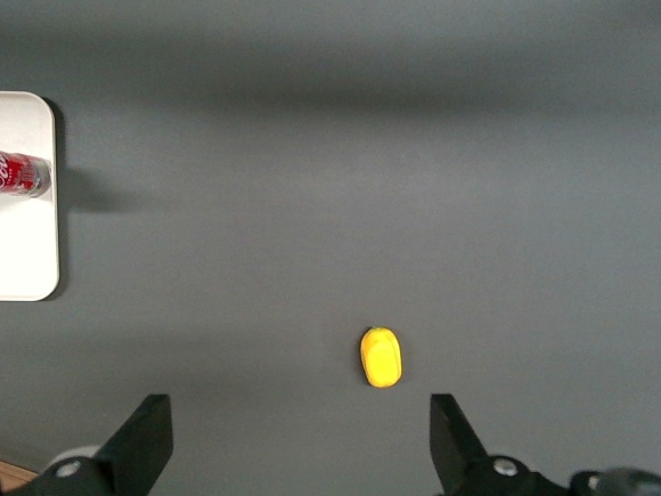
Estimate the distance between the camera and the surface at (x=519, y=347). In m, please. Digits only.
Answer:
0.613
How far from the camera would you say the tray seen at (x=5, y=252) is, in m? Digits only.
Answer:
0.559
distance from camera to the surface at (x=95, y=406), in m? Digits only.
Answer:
0.582
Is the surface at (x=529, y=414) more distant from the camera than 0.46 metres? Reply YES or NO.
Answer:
YES
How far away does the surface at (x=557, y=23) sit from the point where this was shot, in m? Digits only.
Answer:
0.583
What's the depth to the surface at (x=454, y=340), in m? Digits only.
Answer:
0.606
